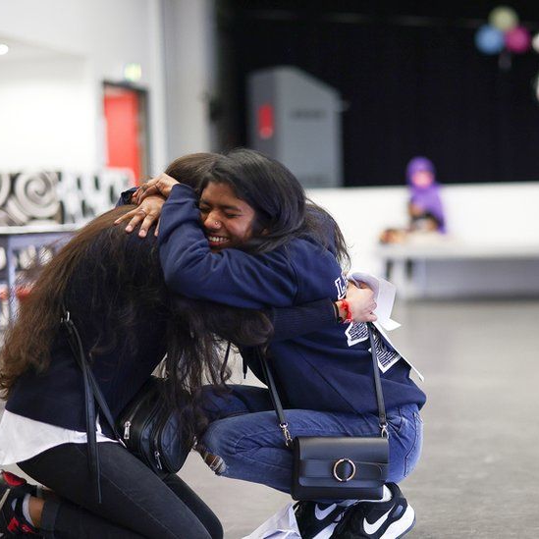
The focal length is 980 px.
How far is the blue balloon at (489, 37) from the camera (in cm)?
899.2
